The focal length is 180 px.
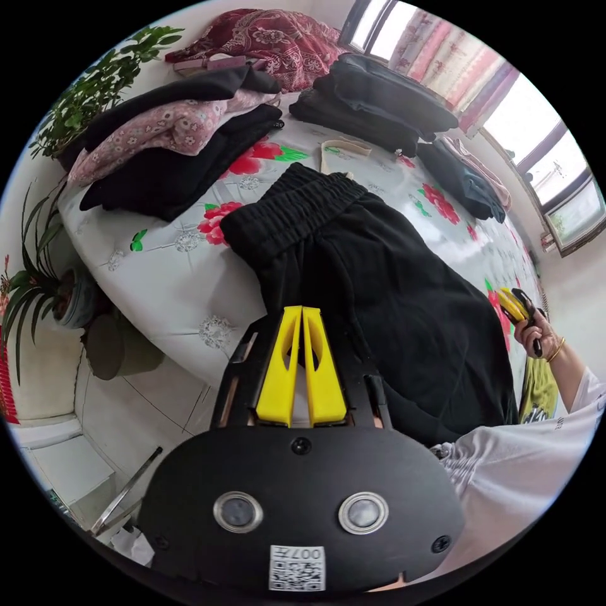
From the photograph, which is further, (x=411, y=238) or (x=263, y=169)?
(x=263, y=169)

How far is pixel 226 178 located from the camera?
22.4cm

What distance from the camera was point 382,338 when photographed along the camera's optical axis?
6.84 inches

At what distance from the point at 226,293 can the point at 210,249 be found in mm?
62

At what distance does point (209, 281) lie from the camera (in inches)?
6.91

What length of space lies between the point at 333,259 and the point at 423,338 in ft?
0.48

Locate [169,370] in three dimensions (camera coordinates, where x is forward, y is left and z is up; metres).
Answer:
(0.818, 0.799, -0.373)

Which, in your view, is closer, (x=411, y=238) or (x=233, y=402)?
(x=233, y=402)

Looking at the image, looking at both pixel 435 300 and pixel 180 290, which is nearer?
pixel 180 290

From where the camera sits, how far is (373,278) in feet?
0.58

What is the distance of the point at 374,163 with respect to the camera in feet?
1.06

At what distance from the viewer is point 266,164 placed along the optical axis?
24.7 centimetres

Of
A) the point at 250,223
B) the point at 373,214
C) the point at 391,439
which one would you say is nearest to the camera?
the point at 391,439

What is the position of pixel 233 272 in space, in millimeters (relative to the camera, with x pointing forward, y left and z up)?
(184, 79, 38)

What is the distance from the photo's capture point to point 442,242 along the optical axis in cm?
29.8

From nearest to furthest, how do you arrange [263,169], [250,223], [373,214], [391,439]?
[391,439], [250,223], [373,214], [263,169]

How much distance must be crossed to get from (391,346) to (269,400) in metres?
0.15

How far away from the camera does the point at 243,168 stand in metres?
0.23

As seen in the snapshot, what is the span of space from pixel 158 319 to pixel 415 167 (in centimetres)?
71.5

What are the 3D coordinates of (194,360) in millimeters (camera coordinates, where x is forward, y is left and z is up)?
(161, 118, -56)

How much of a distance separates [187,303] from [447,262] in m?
0.44

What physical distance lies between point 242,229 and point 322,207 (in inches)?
3.48

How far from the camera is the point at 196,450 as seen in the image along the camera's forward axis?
4.0 centimetres
